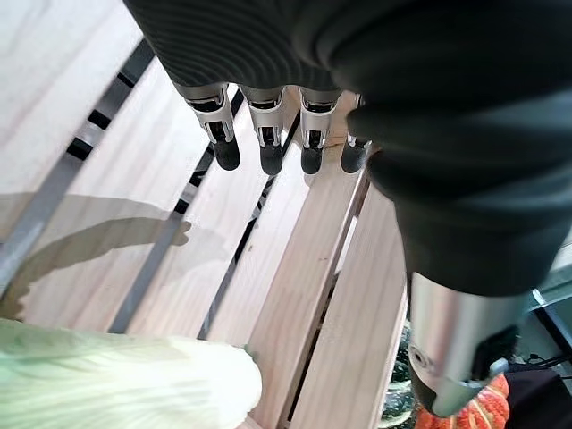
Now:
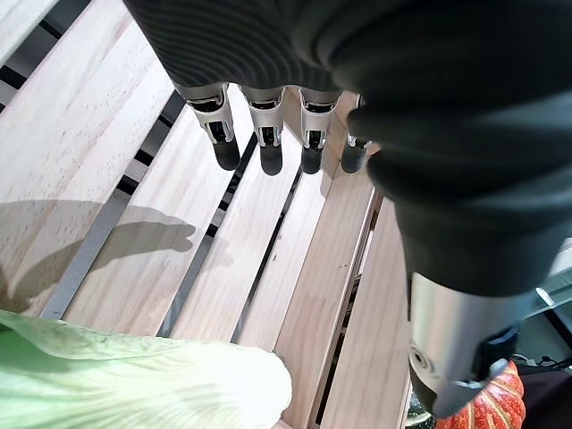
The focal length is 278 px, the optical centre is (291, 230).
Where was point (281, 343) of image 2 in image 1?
[255, 338]
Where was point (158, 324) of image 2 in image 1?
[112, 315]
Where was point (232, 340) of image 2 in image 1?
[201, 334]
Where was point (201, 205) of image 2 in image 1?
[163, 187]
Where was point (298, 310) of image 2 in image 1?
[275, 303]
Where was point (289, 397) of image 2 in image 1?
[258, 395]
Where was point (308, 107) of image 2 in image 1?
on the gripper
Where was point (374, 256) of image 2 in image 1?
[357, 249]
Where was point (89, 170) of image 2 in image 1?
[23, 141]
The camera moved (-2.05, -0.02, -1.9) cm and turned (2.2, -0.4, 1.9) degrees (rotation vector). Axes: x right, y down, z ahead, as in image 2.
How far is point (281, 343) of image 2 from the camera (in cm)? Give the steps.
In image 1: (255, 338)
Lens distortion: small
With the camera's turn undone = (255, 338) rotated by (-2.2, 0.4, -1.9) degrees = (260, 352)
Shift in x = 260 - 281 = -21 px
Pixels from centre = 260 - 291 = -31 px
Depth = (focal length * move right - pixels from centre * move ahead) / shift = (278 * (-2.05) - (-31) * (-1.9)) / (-21) = (-569.9 - 58.9) / (-21) = -628.8 / (-21) = 29.9 cm
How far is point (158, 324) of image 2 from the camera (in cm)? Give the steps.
In image 1: (112, 315)
Lens distortion: small
With the camera's turn undone = (112, 315) rotated by (-2.2, 0.4, -1.9) degrees = (116, 332)
Shift in x = 116 - 158 = -42 px
Pixels from centre = 116 - 291 = -175 px
Depth = (focal length * move right - pixels from centre * move ahead) / shift = (278 * (-2.05) - (-175) * (-1.9)) / (-42) = (-569.9 - 332.5) / (-42) = -902.4 / (-42) = 21.5 cm
